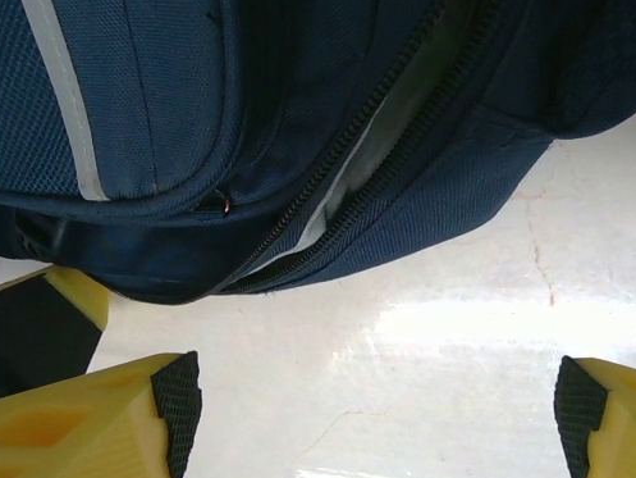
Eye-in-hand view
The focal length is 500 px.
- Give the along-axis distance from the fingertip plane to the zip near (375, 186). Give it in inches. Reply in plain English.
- Approx. 1.2 inches.
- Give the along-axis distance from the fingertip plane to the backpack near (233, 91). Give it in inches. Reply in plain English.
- Approx. 1.7 inches.
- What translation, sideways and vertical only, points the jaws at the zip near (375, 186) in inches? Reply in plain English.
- That's 0.0 inches left and 1.0 inches up.
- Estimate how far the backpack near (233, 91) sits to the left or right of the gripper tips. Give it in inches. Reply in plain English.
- Maybe 1.3 inches left.
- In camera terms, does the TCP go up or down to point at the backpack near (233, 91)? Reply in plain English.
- Head up to aim at the backpack near (233, 91).
